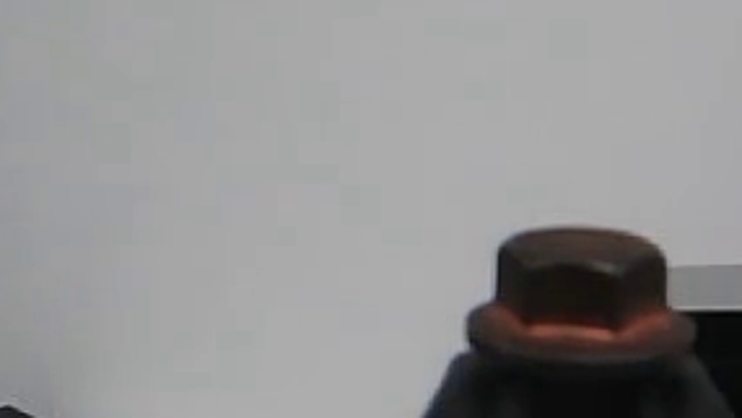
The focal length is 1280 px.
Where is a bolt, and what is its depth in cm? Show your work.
Position in the image: (579, 292)
Edges: (496, 277), (665, 277)
Size in pixels = 665 − 496 = 169 px
True size ≈ 1.5 cm
Distance = focal length × true size / size in pixels = 1280 × 1.5 / 169 = 11.4 cm
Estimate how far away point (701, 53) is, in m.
0.656
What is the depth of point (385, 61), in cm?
72.2
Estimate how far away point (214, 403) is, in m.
0.823
